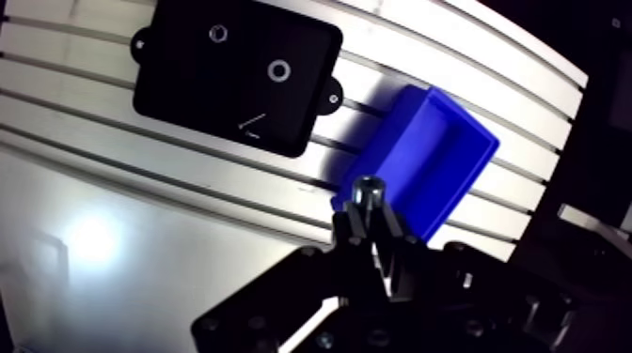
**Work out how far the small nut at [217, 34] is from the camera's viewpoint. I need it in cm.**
34.8 cm.

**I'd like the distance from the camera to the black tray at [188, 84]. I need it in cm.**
36.5 cm.

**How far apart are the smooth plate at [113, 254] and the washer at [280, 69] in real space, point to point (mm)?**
327 mm.

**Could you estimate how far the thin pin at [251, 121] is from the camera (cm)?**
38.4 cm.

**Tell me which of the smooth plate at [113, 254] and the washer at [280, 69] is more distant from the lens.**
The smooth plate.

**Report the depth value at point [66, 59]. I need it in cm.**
35.0 cm.

